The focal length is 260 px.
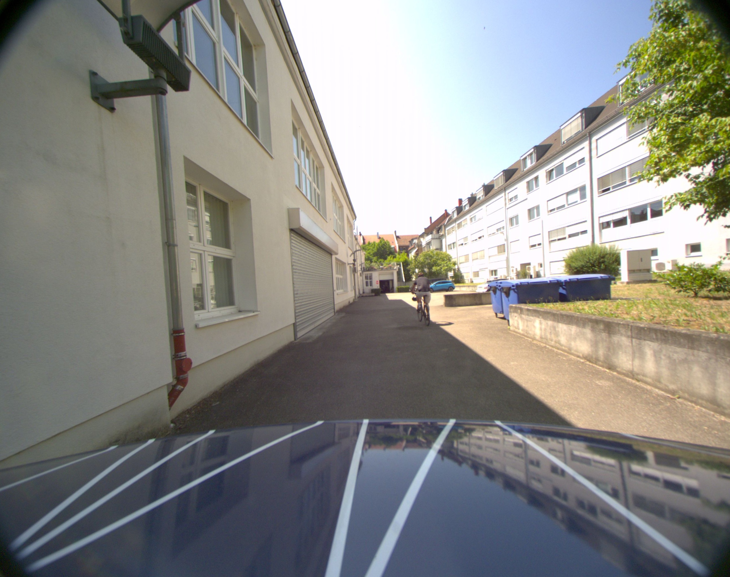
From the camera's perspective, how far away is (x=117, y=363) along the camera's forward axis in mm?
2338

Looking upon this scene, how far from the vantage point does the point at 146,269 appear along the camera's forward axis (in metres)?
2.67

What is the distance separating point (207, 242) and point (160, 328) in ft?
8.32

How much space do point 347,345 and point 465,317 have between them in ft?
18.4

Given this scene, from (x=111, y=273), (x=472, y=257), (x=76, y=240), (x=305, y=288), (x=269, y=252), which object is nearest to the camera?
(x=76, y=240)

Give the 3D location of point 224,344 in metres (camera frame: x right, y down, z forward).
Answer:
(-2.26, 0.84, 4.08)

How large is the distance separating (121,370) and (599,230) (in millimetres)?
28294

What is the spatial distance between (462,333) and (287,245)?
5613 millimetres

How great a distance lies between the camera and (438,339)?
6974mm

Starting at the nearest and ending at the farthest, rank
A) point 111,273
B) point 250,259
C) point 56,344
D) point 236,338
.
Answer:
1. point 56,344
2. point 111,273
3. point 236,338
4. point 250,259

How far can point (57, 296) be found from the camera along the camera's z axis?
1939 mm

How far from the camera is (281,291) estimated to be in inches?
257

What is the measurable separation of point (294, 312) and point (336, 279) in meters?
9.36

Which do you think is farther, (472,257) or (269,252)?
(472,257)

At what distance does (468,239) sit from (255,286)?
44191mm

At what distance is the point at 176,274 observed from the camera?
323 centimetres

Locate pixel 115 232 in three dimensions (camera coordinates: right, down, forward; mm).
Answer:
(-2325, -549, 2376)

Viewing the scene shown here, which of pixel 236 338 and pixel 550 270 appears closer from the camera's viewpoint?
pixel 236 338

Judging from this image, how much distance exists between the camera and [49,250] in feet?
6.24

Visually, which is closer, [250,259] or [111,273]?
[111,273]

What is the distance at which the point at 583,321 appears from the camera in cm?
456

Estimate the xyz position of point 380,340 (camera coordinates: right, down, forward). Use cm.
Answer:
(40, 140, 730)

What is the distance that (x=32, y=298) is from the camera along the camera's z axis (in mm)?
1806
